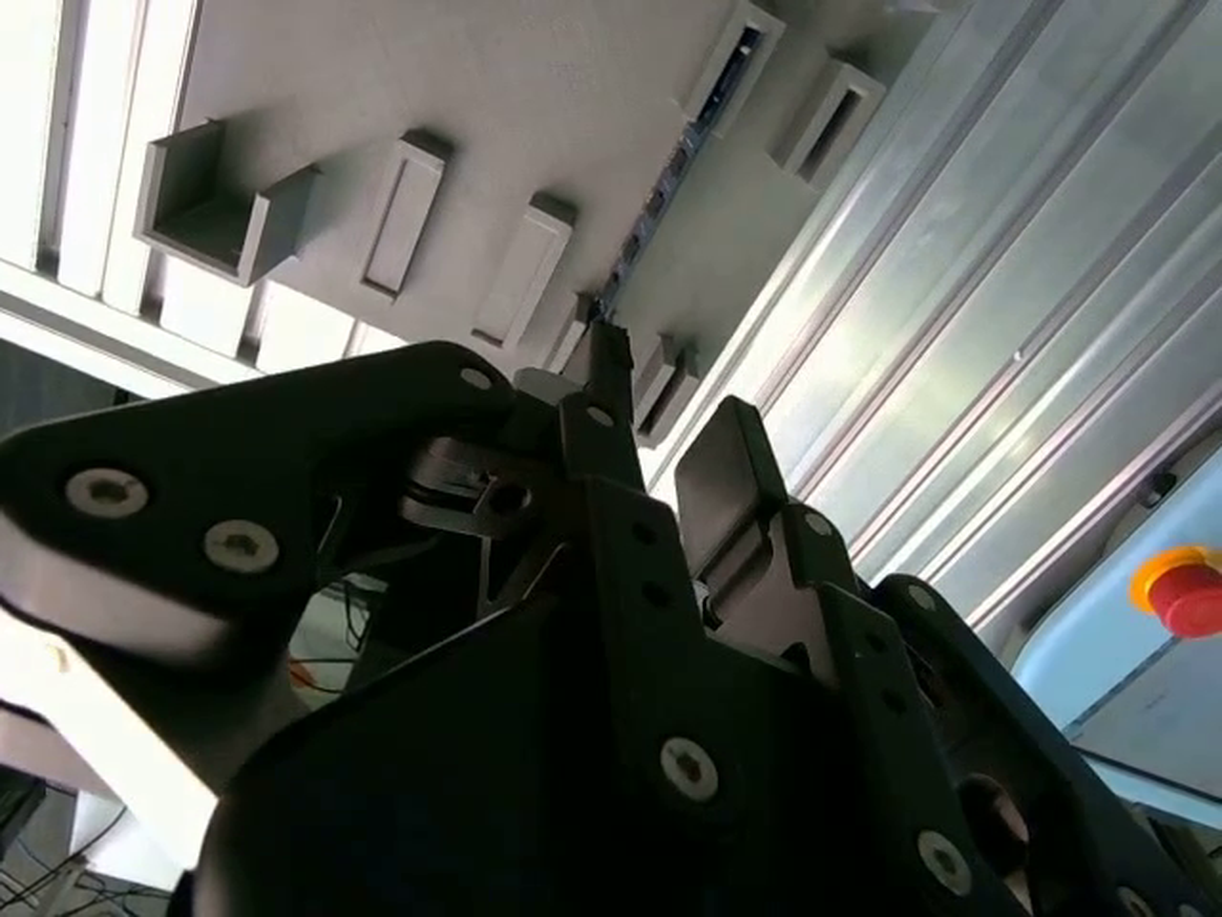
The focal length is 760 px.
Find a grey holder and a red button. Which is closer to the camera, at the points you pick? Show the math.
Grey holder: at (193, 218), depth ≈ 25.6 cm
Red button: at (1186, 597), depth ≈ 29.2 cm
Comparison: 25.6 < 29.2
Closer: grey holder
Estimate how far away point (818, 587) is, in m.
0.10
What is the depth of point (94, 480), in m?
0.07
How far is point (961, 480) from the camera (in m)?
0.33
